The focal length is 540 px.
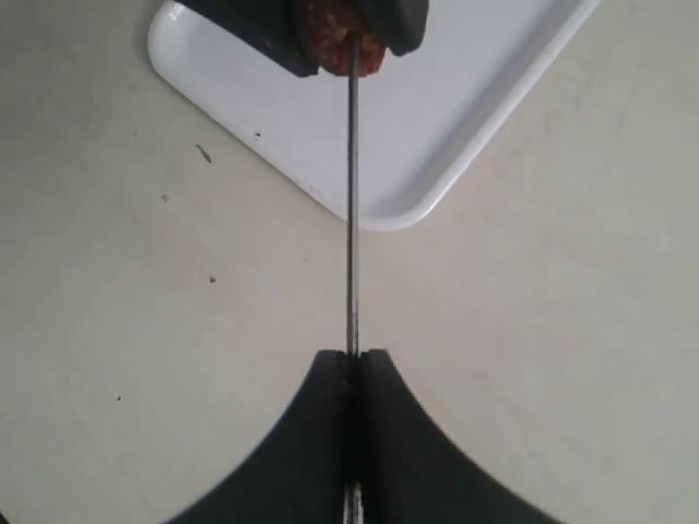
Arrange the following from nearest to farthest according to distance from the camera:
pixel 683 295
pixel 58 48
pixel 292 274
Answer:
pixel 683 295 < pixel 292 274 < pixel 58 48

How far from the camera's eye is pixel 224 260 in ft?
0.91

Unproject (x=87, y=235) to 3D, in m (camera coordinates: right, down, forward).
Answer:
(-0.145, -0.003, 0.303)

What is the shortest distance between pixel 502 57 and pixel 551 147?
50 mm

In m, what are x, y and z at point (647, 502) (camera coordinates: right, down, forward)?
(0.116, 0.102, 0.211)

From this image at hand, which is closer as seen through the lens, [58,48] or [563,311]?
[563,311]

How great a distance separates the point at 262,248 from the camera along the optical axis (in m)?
0.27

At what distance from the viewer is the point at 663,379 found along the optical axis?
0.22 m

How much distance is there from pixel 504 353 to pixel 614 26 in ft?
0.51

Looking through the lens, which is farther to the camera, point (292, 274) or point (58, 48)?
point (58, 48)

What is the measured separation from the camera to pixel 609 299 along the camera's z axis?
0.23 meters

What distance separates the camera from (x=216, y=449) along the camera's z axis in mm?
261

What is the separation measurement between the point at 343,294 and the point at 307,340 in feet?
0.09

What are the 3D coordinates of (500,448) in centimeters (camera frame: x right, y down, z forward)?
(6.4, 8.7, 22.8)

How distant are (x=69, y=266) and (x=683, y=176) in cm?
30.8

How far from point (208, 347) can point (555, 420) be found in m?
0.17

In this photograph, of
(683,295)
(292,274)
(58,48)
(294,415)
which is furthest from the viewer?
(58,48)

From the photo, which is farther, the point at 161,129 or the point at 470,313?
the point at 161,129

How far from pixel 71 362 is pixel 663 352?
11.24 inches

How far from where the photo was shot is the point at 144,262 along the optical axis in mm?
291

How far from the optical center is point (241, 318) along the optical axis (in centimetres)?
27.0

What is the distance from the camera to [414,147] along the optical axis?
10.22 inches

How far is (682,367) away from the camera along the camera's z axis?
216mm
